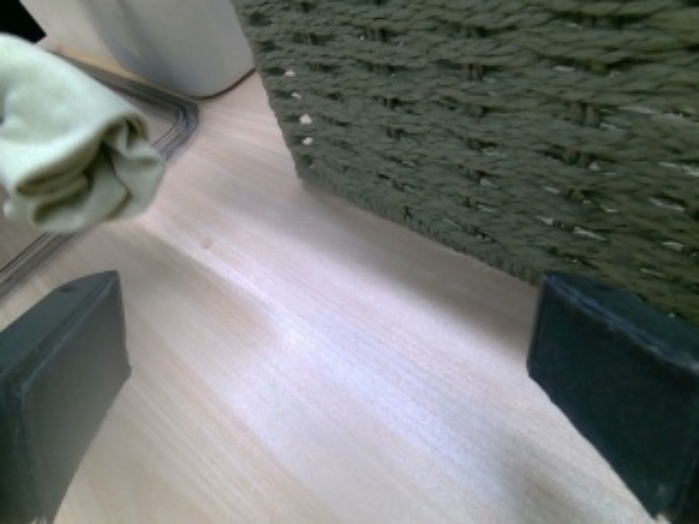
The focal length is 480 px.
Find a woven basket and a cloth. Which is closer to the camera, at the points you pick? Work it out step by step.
Woven basket: at (529, 125), depth ≈ 11.3 cm
Cloth: at (75, 162), depth ≈ 15.6 cm
Comparison: 11.3 < 15.6
Closer: woven basket
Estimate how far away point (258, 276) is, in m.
0.192
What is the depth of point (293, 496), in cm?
13.6
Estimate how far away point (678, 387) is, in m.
0.062
